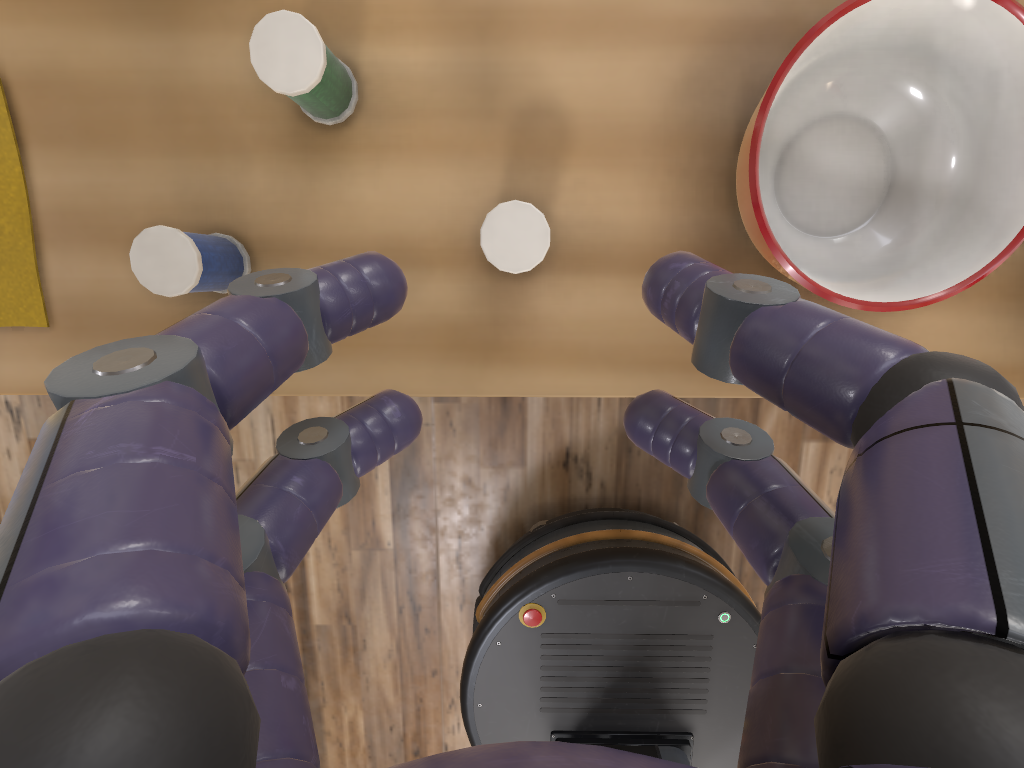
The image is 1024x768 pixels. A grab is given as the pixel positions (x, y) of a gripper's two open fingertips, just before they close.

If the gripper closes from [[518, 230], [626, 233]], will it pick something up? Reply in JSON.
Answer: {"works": false, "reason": "finger_hits_object"}

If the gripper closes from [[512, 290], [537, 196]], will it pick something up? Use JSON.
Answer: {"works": true}

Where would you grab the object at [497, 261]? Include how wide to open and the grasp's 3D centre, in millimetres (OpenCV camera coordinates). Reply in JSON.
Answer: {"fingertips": [[462, 251], [567, 233]], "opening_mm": 51, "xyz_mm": [1, -67, 244]}

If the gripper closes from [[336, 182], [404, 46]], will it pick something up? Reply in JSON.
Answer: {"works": false, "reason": "slips"}

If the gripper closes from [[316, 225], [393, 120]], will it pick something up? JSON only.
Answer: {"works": false, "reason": "misses"}

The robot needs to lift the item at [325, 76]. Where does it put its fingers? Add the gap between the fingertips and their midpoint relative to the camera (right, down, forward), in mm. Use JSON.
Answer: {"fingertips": [[281, 125], [351, 32]], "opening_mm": 51, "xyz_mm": [-88, -136, 230]}

